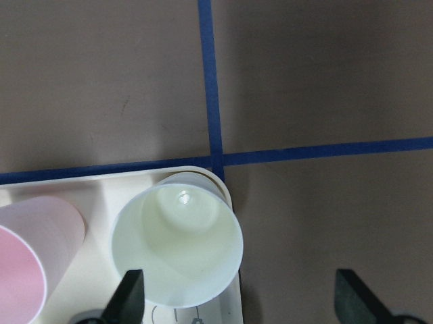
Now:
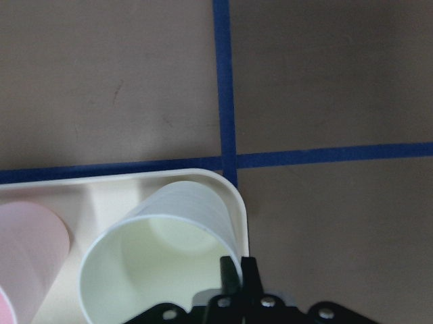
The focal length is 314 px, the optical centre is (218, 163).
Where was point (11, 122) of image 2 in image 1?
[39, 131]
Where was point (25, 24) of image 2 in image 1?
[52, 53]
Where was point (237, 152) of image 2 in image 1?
[224, 152]
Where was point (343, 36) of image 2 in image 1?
[306, 56]
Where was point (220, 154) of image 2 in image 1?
[209, 154]
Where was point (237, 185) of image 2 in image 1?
[224, 180]
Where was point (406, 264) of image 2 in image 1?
[373, 247]
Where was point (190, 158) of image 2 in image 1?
[185, 158]
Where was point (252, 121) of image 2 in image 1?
[235, 126]
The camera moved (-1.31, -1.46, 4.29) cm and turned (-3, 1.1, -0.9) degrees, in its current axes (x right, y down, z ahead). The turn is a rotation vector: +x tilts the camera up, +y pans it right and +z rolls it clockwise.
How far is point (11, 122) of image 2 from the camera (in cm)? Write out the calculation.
In image 1: (39, 131)
Lens distortion: small
With the camera's turn undone = (39, 131) rotated by (3, -1.1, 0.9) degrees = (30, 111)
Parallax in x = 30 − 11 = 19 px
Pixels from centre = 30 − 218 = -188 px
Depth = (focal length × move right − pixels from centre × move ahead) ÷ parallax = (314 × (-1.31) − (-188) × 4.29) ÷ 19 = (-411.34 − (-806.52)) ÷ 19 = 395.18 ÷ 19 = 20.8 cm
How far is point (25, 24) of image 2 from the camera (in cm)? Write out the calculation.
In image 1: (52, 53)
Lens distortion: small
With the camera's turn undone = (52, 53) rotated by (3, -1.1, 0.9) degrees = (43, 30)
Parallax in x = 43 − 25 = 18 px
Pixels from centre = 43 − 218 = -175 px
Depth = (focal length × move right − pixels from centre × move ahead) ÷ parallax = (314 × (-1.31) − (-175) × 4.29) ÷ 18 = (-411.34 − (-750.75)) ÷ 18 = 339.41 ÷ 18 = 18.9 cm
